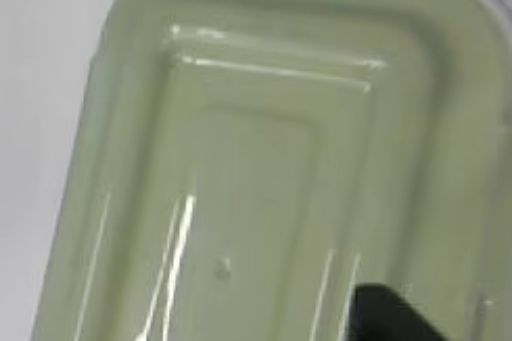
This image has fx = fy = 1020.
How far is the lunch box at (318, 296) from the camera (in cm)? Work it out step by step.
Physical span ≈ 10.6 cm
Endpoints: (55, 238), (511, 340)
Span in pixels = sqrt((511 - 55)^2 + (340 - 238)^2) = 467 px
Distance = focal length * physical span / span in pixels = 1020 * 10.6 / 467 = 23.2 cm
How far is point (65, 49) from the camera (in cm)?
33.3
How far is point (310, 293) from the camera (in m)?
0.213
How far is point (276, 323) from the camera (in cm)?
21.7
